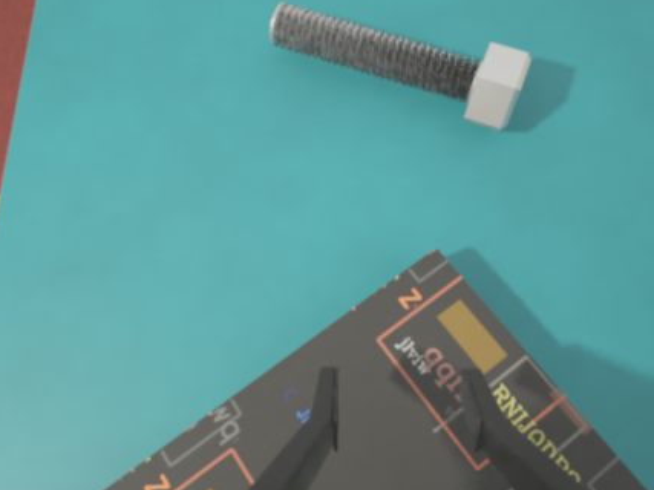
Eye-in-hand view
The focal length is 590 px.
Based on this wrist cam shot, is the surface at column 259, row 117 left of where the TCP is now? Yes
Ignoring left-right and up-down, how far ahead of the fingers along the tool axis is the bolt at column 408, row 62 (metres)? 0.108m
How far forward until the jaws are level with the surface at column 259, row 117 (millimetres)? 117mm
